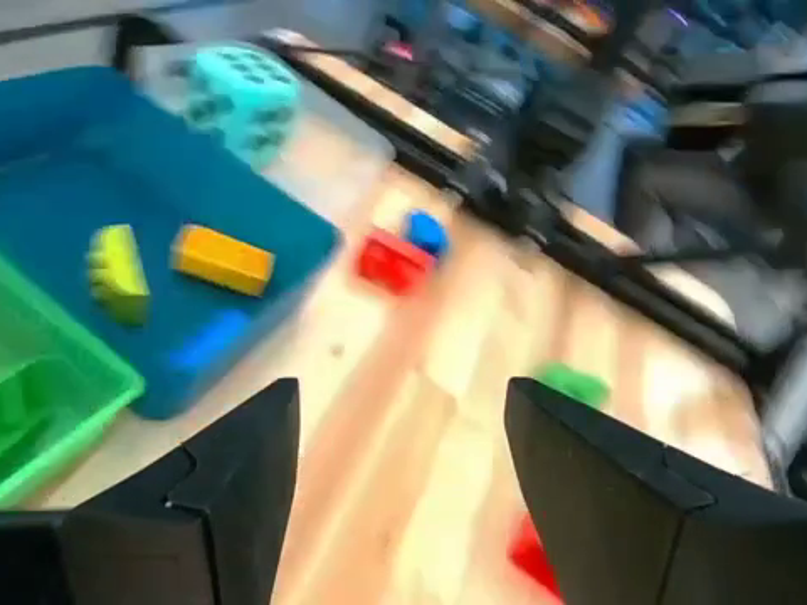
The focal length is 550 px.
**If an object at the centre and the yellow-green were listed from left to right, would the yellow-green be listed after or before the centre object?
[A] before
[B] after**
A

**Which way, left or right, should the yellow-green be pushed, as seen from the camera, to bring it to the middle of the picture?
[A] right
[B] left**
A

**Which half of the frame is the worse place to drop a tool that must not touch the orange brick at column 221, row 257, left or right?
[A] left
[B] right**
A

